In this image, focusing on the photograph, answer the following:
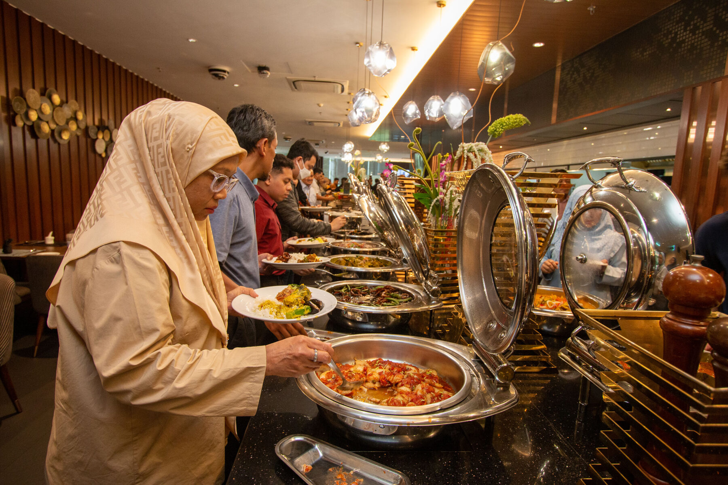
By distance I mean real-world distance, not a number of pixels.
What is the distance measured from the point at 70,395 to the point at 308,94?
29.5ft

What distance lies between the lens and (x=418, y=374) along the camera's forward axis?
4.35 feet

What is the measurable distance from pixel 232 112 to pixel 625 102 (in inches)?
194

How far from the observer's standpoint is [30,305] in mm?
4566

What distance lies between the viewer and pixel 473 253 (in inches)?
49.8

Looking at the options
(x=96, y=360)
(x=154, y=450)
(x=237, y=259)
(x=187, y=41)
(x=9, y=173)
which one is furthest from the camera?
(x=187, y=41)

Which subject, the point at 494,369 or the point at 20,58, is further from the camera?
the point at 20,58

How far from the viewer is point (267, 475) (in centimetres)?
87

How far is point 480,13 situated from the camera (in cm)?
423

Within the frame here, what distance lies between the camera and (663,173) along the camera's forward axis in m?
5.31

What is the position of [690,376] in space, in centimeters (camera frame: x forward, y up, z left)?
(47, -17, -41)

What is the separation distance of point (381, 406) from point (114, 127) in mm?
8291

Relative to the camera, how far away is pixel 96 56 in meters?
6.45

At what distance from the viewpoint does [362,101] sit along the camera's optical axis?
4.55 m

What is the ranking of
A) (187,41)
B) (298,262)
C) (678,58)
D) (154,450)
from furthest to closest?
(187,41) > (678,58) > (298,262) > (154,450)

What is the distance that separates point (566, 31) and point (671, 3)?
102cm

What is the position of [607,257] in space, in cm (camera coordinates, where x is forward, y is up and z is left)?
(127, -5, -83)

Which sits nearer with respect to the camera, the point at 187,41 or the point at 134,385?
the point at 134,385

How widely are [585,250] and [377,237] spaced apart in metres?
3.82

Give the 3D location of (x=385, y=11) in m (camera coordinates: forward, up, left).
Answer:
(4.71, 2.91, -0.27)

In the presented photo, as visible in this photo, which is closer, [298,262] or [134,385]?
[134,385]

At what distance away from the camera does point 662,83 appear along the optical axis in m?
4.20

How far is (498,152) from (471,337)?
915cm
